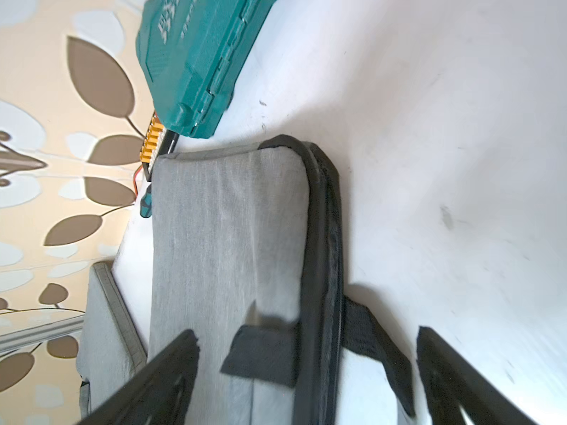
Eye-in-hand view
Input: Okay, the surface at (551,193) versus the surface at (192,219): which one's closer to the camera?
Output: The surface at (551,193).
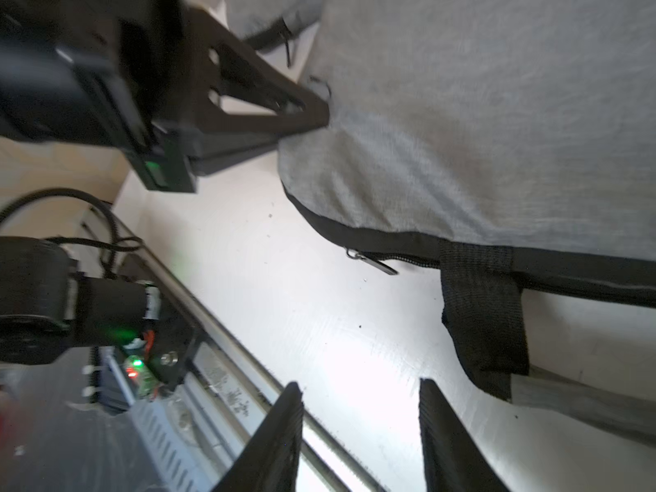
Input: Okay, the surface at (420,127) versus the surface at (517,213): which one's closer to the camera?
Output: The surface at (517,213).
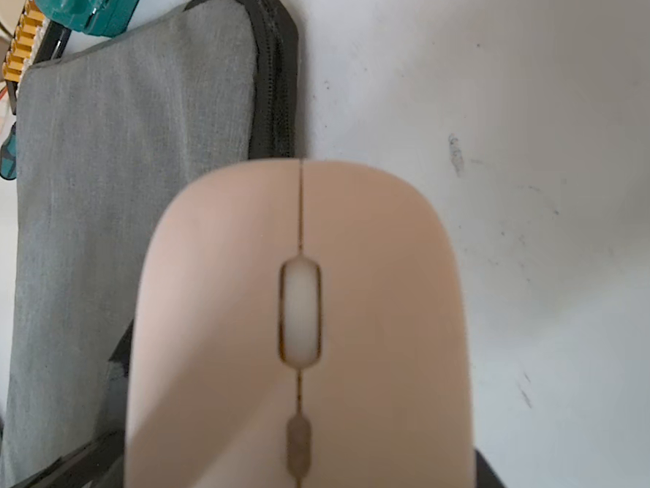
Input: Okay, the surface at (243,284) versus the surface at (488,219): which one's closer to the camera?
Output: The surface at (243,284).
